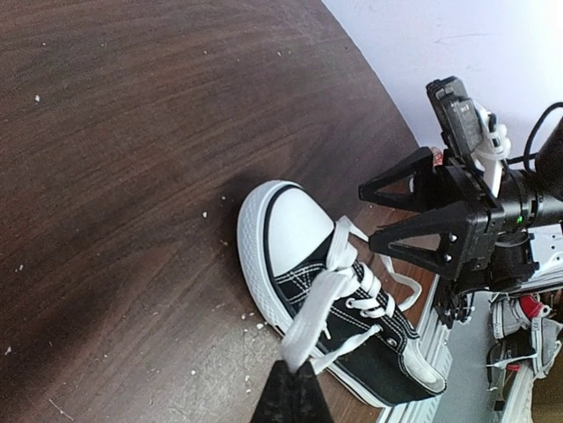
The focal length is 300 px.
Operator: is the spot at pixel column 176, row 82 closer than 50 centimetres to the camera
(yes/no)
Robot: yes
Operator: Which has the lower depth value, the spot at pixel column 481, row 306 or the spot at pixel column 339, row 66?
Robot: the spot at pixel column 339, row 66
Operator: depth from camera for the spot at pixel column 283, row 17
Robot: approx. 35.2 centimetres
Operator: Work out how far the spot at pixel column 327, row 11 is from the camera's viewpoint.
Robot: approx. 45.7 centimetres
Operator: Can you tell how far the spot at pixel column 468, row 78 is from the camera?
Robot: approx. 45.1 centimetres
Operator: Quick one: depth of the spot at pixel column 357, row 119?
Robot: approx. 38.8 centimetres
